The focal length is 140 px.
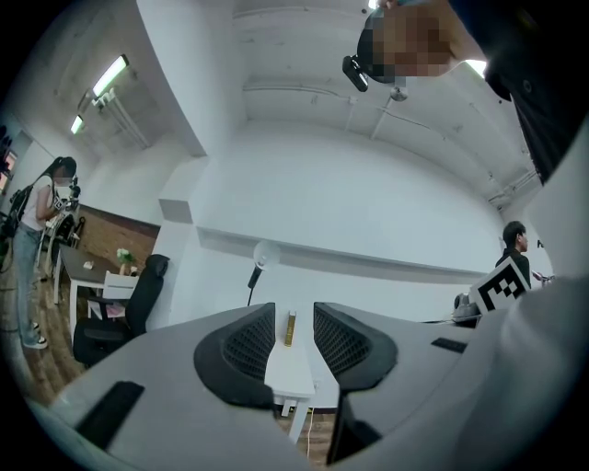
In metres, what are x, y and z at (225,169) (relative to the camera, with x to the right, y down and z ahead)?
(-0.706, -0.660, 1.234)

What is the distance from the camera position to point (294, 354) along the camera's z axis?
0.795 meters

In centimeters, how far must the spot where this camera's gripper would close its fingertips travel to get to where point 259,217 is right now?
102.4

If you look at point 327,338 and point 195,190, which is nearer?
point 327,338

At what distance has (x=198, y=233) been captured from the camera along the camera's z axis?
107.5cm

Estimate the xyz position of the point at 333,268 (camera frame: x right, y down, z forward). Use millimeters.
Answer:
(311, 276, 1118)

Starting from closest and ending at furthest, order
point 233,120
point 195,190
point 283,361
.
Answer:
point 283,361, point 195,190, point 233,120

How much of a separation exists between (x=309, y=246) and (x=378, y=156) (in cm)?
139.0

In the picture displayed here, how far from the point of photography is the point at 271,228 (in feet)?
3.429

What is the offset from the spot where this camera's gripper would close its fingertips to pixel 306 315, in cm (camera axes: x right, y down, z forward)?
(6.7, 57.2, 87.2)

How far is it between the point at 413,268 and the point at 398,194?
0.763 m

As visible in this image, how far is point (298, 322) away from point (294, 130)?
203.1 centimetres

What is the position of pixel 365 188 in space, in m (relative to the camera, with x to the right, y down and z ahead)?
(0.663, -0.450, 1.207)

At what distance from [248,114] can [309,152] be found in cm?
110.9

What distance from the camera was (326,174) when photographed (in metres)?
1.238

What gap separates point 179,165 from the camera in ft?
3.444

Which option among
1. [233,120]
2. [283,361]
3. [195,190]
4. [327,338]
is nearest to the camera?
[327,338]

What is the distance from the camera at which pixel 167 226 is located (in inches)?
39.34

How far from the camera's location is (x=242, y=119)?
1.426 meters

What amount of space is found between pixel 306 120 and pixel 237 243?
1708mm

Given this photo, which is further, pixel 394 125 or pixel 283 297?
pixel 394 125

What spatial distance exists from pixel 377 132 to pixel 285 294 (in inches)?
84.18

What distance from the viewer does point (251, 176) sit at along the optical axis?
120.8 cm

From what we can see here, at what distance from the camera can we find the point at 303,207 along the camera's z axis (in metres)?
1.111

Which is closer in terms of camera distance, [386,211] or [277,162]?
[386,211]

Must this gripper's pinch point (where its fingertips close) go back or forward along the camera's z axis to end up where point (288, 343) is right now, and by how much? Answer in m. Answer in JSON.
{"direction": "forward", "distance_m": 0.680}

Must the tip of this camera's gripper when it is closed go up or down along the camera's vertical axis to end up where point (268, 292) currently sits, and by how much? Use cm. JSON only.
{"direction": "down", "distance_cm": 40.3}
